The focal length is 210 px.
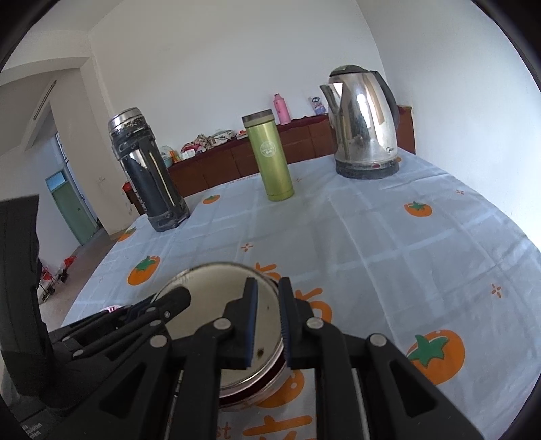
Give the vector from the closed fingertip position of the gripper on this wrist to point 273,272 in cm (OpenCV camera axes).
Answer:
(1.0, 1.6, 13.4)

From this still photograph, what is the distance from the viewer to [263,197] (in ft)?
1.52

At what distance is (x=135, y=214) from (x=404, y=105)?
153.45 inches

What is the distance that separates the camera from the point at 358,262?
228 mm

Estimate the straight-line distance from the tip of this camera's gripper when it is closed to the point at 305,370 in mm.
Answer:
91

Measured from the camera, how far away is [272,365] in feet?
0.34

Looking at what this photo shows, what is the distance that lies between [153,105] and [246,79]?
4.176ft

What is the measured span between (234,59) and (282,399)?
105.72 inches

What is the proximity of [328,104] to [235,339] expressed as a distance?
0.44 meters

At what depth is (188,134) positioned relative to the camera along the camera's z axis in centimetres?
229.8

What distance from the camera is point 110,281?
0.38 m

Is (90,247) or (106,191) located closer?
(106,191)

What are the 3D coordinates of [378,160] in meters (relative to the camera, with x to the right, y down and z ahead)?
(0.239, -0.148, 0.368)

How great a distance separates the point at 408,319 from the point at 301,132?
2057 mm

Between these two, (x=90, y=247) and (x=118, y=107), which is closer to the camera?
(x=118, y=107)

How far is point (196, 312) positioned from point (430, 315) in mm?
214

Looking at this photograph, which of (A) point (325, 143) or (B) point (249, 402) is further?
(A) point (325, 143)

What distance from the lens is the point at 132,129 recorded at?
0.36 metres

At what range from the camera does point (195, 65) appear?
1.78 meters

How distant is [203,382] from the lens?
4.8 centimetres

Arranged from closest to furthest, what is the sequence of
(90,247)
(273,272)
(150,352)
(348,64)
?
(150,352), (273,272), (348,64), (90,247)

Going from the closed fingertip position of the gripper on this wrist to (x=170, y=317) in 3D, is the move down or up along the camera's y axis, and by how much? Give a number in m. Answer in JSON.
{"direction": "down", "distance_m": 0.026}

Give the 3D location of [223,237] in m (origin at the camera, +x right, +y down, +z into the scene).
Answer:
(-0.075, 0.010, 0.377)

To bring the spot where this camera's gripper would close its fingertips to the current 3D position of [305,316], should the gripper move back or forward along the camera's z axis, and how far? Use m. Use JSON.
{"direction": "back", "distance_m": 0.044}

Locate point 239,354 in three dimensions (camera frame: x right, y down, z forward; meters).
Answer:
(-0.009, 0.045, 0.066)

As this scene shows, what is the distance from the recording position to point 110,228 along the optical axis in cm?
324.1

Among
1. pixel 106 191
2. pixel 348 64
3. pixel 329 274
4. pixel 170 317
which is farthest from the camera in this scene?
pixel 106 191
